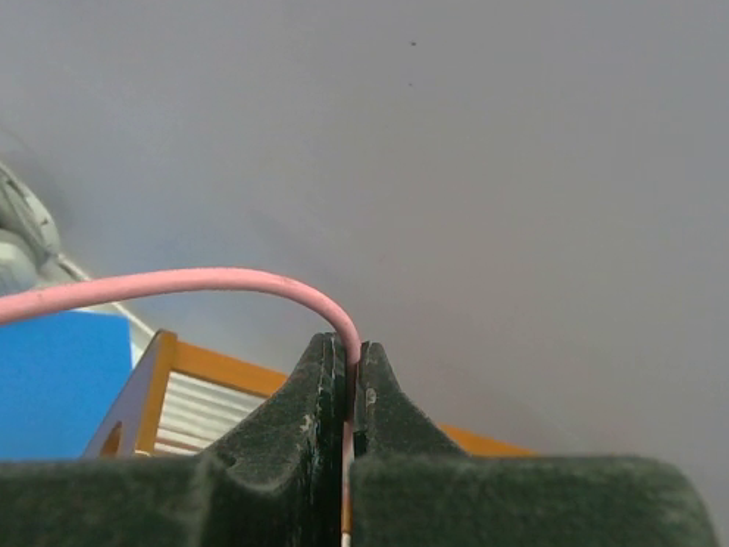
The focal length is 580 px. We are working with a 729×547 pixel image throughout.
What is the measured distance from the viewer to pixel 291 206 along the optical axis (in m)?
0.569

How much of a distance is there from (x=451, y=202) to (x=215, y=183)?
24.9 cm

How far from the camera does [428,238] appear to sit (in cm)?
52.7

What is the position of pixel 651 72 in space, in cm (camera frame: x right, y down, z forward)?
(20.2, -14.1, 39.7)

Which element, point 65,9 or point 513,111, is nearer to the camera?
point 513,111

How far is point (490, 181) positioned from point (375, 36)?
0.489 feet

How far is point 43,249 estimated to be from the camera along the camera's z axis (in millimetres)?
649

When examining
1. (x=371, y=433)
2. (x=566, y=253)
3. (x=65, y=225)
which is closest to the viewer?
(x=371, y=433)

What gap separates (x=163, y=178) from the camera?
62.1cm

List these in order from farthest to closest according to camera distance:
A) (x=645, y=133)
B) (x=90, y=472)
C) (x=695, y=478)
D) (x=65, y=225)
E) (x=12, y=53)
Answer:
(x=65, y=225) > (x=12, y=53) > (x=695, y=478) > (x=645, y=133) > (x=90, y=472)

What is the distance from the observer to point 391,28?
451mm

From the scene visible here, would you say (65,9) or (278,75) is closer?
(278,75)

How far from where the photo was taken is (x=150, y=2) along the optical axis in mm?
530

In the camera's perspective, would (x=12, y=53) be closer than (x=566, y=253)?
No

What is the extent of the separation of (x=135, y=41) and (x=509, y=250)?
0.404 meters

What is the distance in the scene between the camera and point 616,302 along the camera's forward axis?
0.491 meters

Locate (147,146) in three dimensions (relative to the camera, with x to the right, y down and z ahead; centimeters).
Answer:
(-22.7, -13.3, 61.0)

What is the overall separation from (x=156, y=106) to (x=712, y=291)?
0.538 m

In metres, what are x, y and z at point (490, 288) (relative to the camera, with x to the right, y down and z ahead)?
(0.116, 0.014, 0.529)

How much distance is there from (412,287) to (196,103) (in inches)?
10.77

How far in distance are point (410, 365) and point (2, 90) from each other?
0.551 m

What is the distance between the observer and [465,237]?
1.681 ft

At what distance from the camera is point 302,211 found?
0.567 meters
